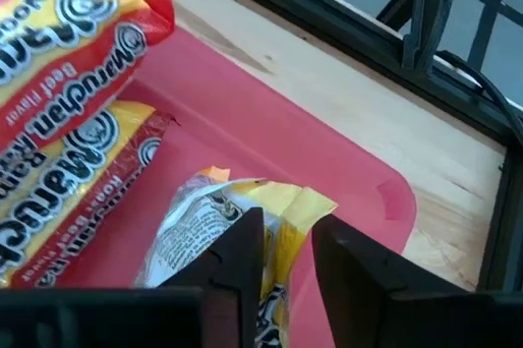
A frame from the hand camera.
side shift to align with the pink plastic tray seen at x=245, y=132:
19 mm left
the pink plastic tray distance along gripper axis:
114 mm
